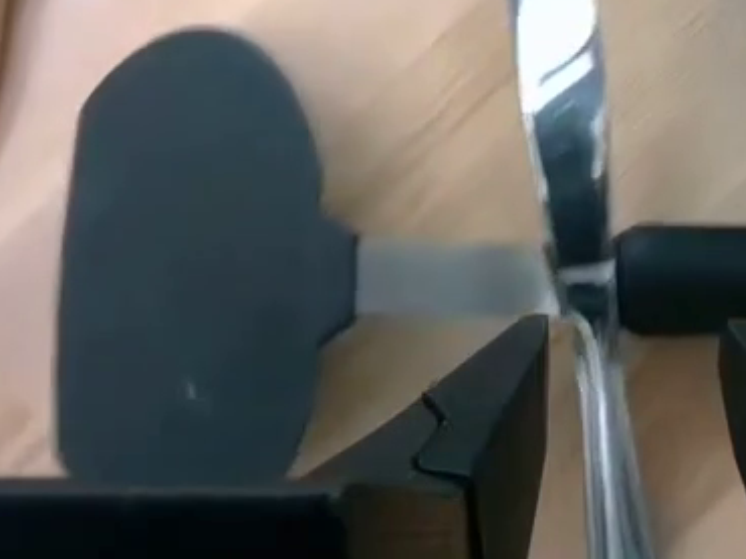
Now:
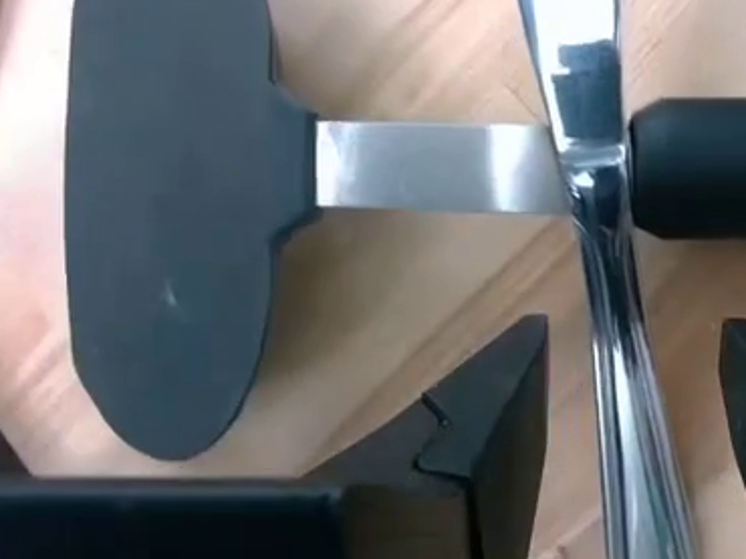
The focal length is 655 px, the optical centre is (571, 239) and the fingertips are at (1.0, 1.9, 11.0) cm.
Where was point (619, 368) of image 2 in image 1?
[604, 434]
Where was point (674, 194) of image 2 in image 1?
[651, 298]
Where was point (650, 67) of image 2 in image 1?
[621, 193]
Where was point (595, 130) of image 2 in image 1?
[588, 247]
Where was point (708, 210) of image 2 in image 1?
[676, 319]
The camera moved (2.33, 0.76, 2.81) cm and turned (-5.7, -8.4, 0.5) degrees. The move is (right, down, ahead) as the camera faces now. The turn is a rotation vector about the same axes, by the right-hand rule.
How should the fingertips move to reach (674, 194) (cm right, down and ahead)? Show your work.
Match in image 1: (651, 298)
Lens distortion: small
With the camera's turn undone = (651, 298) rotated by (5.7, 8.4, -0.5) degrees = (751, 232)
Disparity in x = 751 − 674 = 77 px
Pixels from centre = 751 − 571 = 180 px
Depth = (focal length × move right − pixels from centre × move ahead) ÷ disparity = (655 × 2.33 − 180 × 2.81) ÷ 77 = (1526.15 − 505.8) ÷ 77 = 1020.35 ÷ 77 = 13.3 cm
Right of the camera = (x − centre x) × depth ÷ focal length = (674 − 571) × 13.3 ÷ 655 = 2.1 cm
Down from the camera = (y − centre y) × depth ÷ focal length = (194 − 239) × 13.3 ÷ 655 = -0.9 cm
From the fingertips = (right, down, depth) − fingertips = (2.1, -0.9, 13.3) − (1.0, 1.9, 11.0) = (1.1, -2.8, 2.3) cm
Would closing now pinch that exact spot? no
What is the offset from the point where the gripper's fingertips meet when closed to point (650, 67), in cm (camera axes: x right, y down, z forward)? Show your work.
Match in image 1: (621, 193)
Lens distortion: small
With the camera's turn undone = (621, 193) rotated by (5.7, 8.4, -0.5) degrees = (720, 124)
Disparity in x = 720 − 650 = 70 px
Pixels from centre = 720 − 571 = 149 px
Depth = (focal length × move right − pixels from centre × move ahead) ÷ disparity = (655 × 2.33 − 149 × 2.81) ÷ 70 = (1526.15 − 418.69) ÷ 70 = 1107.46 ÷ 70 = 15.8 cm
Right of the camera = (x − centre x) × depth ÷ focal length = (650 − 571) × 15.8 ÷ 655 = 1.9 cm
Down from the camera = (y − centre y) × depth ÷ focal length = (67 − 239) × 15.8 ÷ 655 = -4.1 cm
From the fingertips = (right, down, depth) − fingertips = (1.9, -4.1, 15.8) − (1.0, 1.9, 11.0) = (0.9, -6.0, 4.8) cm
Would closing now pinch that exact spot? no
